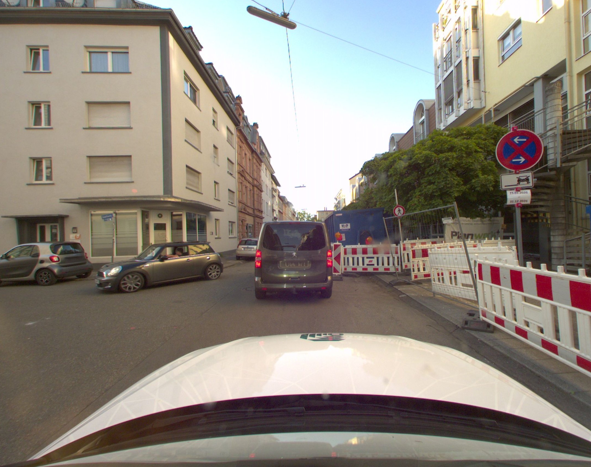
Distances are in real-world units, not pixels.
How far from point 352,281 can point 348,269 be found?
1.32m

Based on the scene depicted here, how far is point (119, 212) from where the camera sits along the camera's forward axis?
46.9ft

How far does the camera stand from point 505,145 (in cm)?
366

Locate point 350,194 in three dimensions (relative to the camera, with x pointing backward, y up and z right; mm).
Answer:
(-59386, 8753, 12765)

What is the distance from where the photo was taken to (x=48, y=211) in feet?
46.9

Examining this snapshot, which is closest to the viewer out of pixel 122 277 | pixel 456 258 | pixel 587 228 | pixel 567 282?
pixel 567 282

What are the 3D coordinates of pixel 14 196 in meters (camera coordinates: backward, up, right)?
(-14.37, 1.80, -13.69)

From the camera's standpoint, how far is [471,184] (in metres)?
8.03

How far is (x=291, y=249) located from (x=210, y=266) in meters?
4.79

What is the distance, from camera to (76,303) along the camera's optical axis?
23.0ft

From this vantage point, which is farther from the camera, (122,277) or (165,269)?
(165,269)

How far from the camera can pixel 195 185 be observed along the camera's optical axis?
1748 cm

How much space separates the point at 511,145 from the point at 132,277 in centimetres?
928

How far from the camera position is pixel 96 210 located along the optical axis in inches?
558

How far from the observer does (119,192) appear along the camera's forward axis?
558 inches

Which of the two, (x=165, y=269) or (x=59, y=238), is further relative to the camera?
(x=59, y=238)

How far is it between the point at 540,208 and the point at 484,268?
260 inches

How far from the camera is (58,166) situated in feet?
46.9

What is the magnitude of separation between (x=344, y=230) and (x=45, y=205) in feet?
48.5

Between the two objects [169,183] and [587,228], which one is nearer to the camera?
[587,228]

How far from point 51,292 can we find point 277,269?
24.6 ft

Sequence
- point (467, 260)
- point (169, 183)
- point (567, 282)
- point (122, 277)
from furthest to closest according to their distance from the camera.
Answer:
point (169, 183), point (122, 277), point (467, 260), point (567, 282)

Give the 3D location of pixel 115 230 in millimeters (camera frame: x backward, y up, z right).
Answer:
(-14200, 140, -8945)
